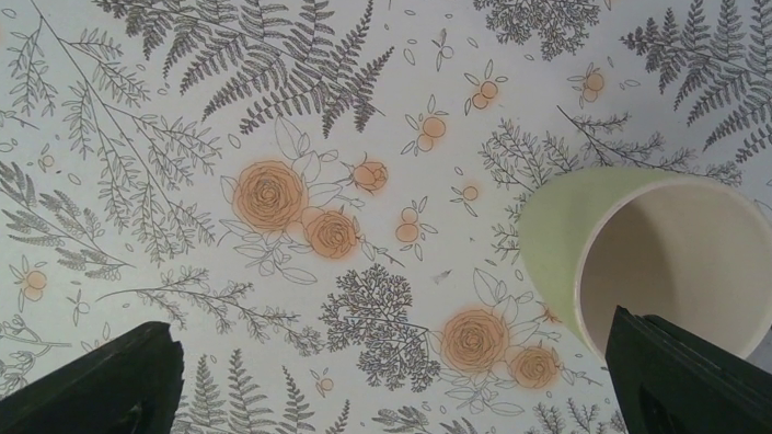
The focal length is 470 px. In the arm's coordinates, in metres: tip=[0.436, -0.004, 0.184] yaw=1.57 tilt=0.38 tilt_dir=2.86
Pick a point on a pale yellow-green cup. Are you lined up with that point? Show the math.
Pale yellow-green cup: at (646, 240)
Where the gripper would land: (375, 216)
Offset right in the picture ≈ 0.143 m
Offset up in the picture ≈ -0.012 m
Picture right, in the arm's axes = (cos(yaw), sin(yaw)) = (cos(1.57), sin(1.57)) = (0.001, 1.000)
Picture up, in the arm's axes = (-sin(yaw), cos(yaw)) = (-1.000, 0.001)
Move = offset right × picture right + offset up × picture up = 0.143 × (0.001, 1.000) + (-0.012) × (-1.000, 0.001) = (0.012, 0.143) m
Goal = tip + move = (0.436, -0.004) + (0.012, 0.143) = (0.448, 0.139) m
Distance to move = √(0.012² + 0.143²) = 0.144 m
Lined up (within 0.02 m)? 0.144 ≥ 0.02, so no
